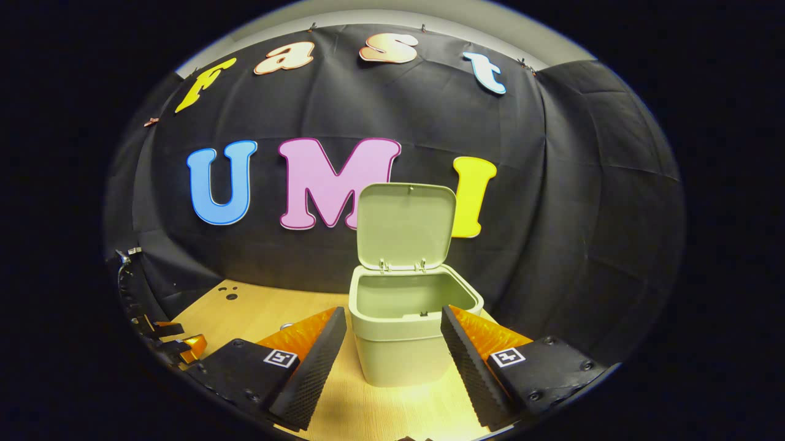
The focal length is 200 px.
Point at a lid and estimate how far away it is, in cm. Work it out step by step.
Location: (405, 210)
Edges: (357, 224), (452, 229)
Size in pixels = sqrt((452 - 357)^2 + (229 - 224)^2) = 95 px
True size ≈ 18.9 cm
Distance = focal length * true size / size in pixels = 200 * 18.9 / 95 = 39.8 cm
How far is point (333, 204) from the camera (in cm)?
54.5
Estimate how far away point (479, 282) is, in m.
0.768
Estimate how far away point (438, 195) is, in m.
0.359
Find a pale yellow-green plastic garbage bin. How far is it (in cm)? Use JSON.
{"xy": [405, 283], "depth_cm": 43.1}
